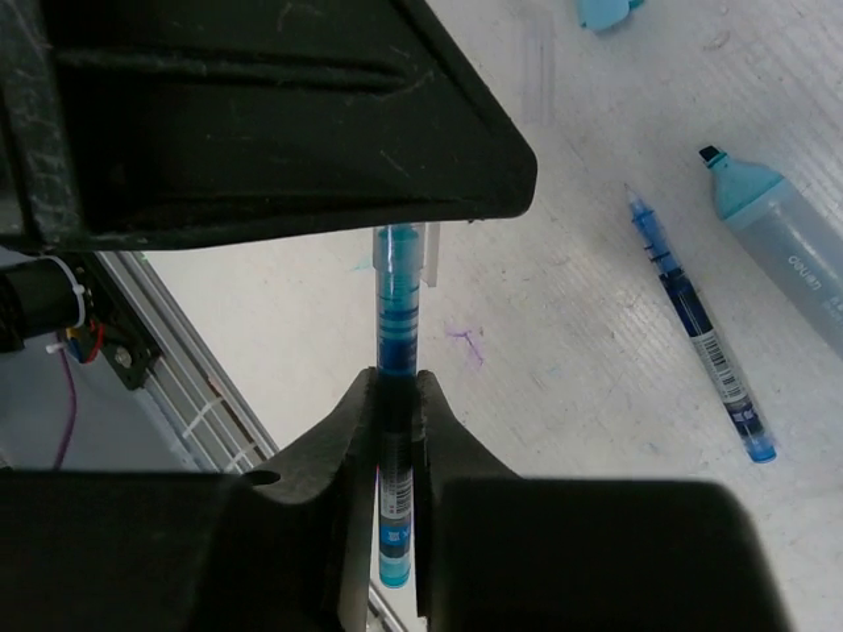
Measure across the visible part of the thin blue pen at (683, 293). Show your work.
Physical size ~ 12.1 cm
Edge pixels: (630, 189), (768, 461)
Size in the image = sqrt((768 - 630)**2 + (461 - 189)**2) = 305 px
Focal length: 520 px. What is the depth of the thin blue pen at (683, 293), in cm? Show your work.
Depth = focal length * physical size / size in the image = 520 * 12.1 / 305 = 20.6 cm
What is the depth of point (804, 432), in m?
0.200
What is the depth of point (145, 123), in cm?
7.3
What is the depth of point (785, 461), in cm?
20.7
